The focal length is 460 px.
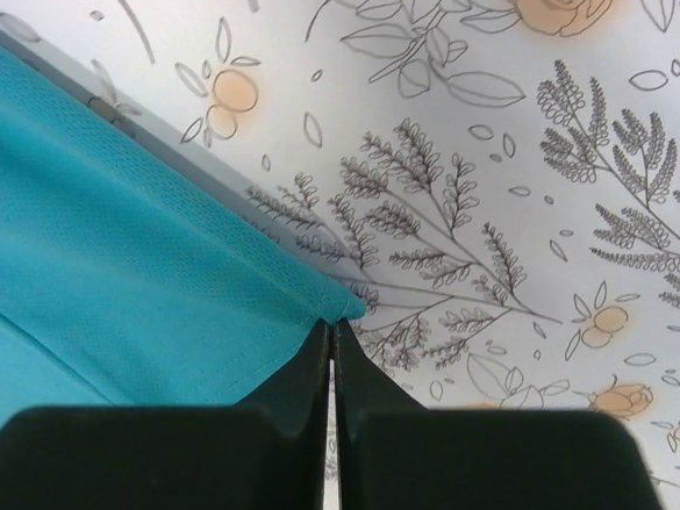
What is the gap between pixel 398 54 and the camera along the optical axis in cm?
12.1

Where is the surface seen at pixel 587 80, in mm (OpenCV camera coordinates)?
(64, -45, 119)

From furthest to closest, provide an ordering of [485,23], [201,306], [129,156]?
[201,306]
[129,156]
[485,23]

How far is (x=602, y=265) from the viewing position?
5.58 inches

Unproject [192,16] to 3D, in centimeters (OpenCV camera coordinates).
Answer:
(-3.9, -6.3, 12.2)

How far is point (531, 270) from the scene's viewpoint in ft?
0.477

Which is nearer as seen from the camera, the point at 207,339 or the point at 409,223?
the point at 409,223

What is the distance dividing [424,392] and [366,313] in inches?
1.67

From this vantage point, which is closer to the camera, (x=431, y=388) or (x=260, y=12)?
(x=260, y=12)

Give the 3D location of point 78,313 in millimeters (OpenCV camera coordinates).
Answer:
(-97, 21, 166)

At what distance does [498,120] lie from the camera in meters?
0.125

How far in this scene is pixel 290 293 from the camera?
15.2 centimetres

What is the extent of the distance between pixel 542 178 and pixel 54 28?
144 mm

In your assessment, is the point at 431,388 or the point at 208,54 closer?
the point at 208,54

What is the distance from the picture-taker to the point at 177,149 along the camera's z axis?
0.458 feet

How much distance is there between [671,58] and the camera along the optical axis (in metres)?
0.114

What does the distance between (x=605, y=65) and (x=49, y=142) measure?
156 millimetres

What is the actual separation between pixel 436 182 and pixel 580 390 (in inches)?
3.85

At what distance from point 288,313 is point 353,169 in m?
0.054

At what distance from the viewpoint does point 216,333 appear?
16.4 cm

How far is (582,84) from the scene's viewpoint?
0.391 feet

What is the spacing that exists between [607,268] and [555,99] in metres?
0.057

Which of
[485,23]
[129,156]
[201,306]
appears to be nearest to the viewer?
[485,23]
